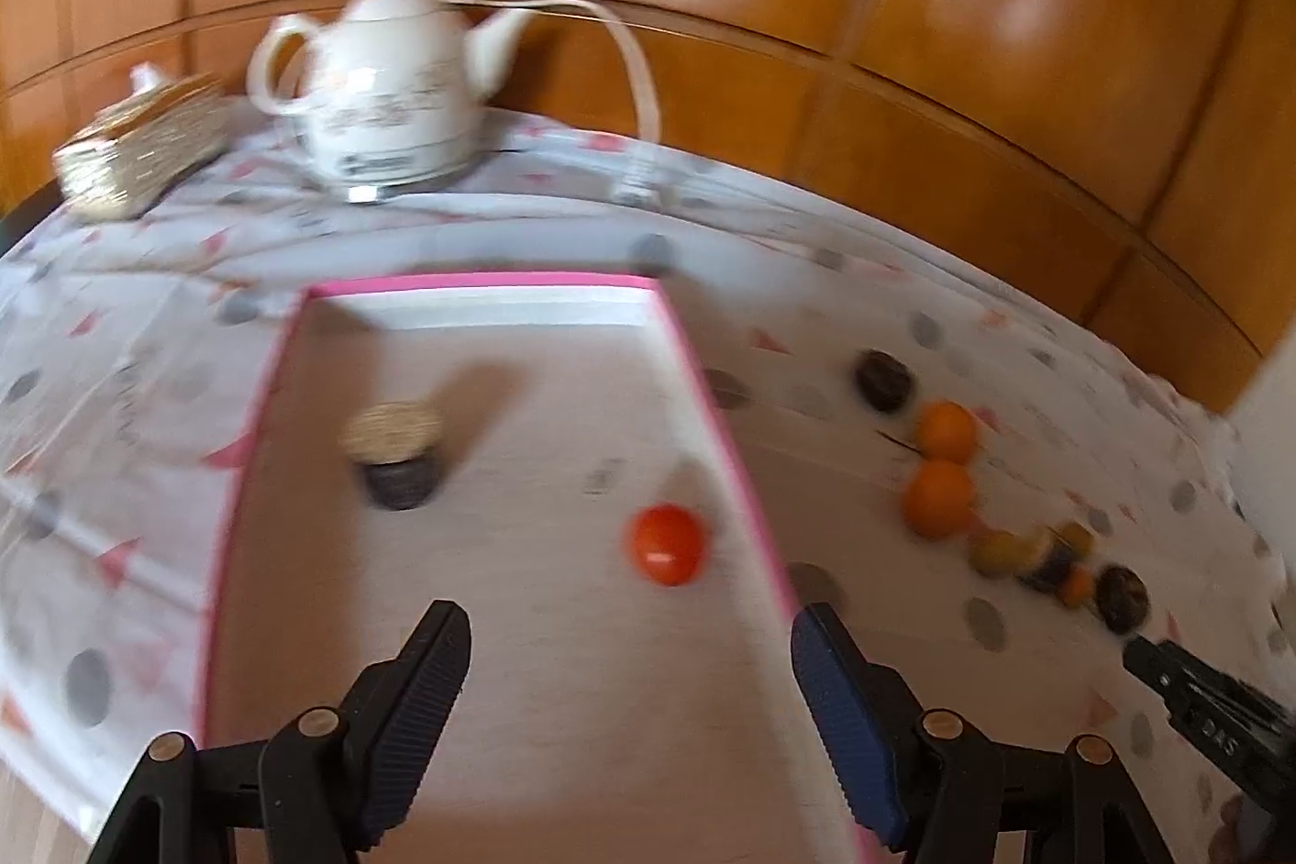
**Question:** If a ripple spread out evenly in all directions from the camera, which object would it pass first, the fruit at (662, 541) or the white teapot? Answer in JSON.
**Answer:** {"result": "the fruit"}

**Question:** If this image loads line by line from the bottom up, which of the fruit at (662, 541) or the white teapot appears on screen first? Answer in JSON.
**Answer:** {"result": "the fruit"}

**Question:** Which word wrongly describes where the fruit at (662, 541) is relative to the white teapot, right or left? Answer in JSON.
**Answer:** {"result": "left"}

**Question:** Suppose someone pokes the white teapot so it slides right in the picture; does it go away from the centre or toward the centre of the frame? Answer in JSON.
**Answer:** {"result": "toward the centre"}

